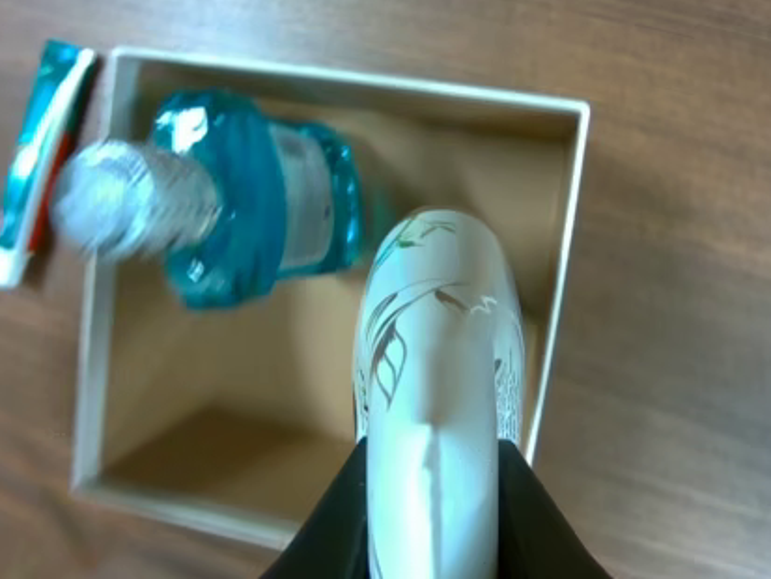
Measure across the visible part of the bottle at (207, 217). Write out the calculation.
Real size ≈ 7.1 cm
Edges: (179, 295), (250, 100)
Size in pixels = √((250 - 179)² + (295 - 100)²) = 208 px
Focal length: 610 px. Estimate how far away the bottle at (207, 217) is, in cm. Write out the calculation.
Depth = focal length × real size / size in pixels = 610 × 7.1 / 208 = 20.8 cm
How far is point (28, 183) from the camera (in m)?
0.338
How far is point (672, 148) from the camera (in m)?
0.303
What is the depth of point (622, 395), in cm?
31.5
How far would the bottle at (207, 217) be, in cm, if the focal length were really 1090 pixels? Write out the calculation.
Depth = focal length × real size / size in pixels = 1090 × 7.1 / 208 = 37.2 cm
